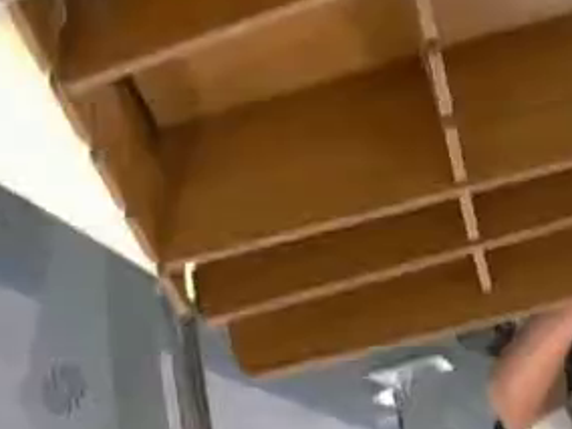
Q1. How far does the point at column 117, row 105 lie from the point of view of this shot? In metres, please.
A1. 0.271 metres.

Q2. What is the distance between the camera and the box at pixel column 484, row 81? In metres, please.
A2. 0.278 metres.

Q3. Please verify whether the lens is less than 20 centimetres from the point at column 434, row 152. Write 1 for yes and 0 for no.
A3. 0

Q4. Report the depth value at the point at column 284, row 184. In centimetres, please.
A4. 28.0 centimetres.

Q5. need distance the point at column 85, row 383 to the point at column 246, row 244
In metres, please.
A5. 1.305 metres.

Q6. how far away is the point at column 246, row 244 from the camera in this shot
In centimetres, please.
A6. 27.4 centimetres.

